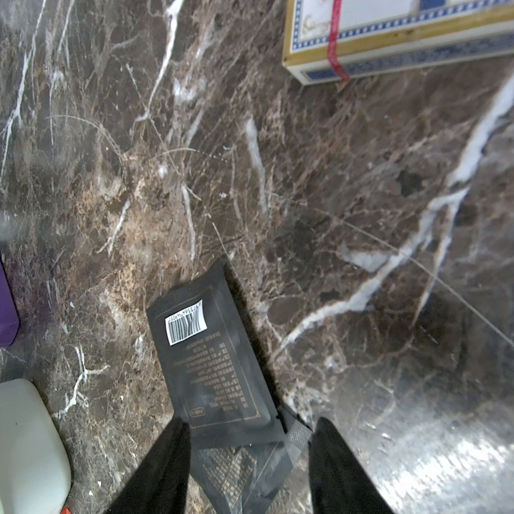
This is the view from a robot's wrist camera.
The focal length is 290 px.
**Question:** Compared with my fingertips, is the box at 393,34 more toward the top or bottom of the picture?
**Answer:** The box at 393,34 is nearer the top of the picture than the fingertips.

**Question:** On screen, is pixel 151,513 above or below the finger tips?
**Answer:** In the photo, pixel 151,513 is below the finger tips.

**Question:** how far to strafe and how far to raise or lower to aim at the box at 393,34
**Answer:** The sideways and vertical offset from the gripper's axis to the box at 393,34 is 45 mm to the right and 107 mm up.

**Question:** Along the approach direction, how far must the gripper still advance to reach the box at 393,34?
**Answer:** The box at 393,34 lies ahead of the gripper tips, along the gripper axis, by 48 mm.

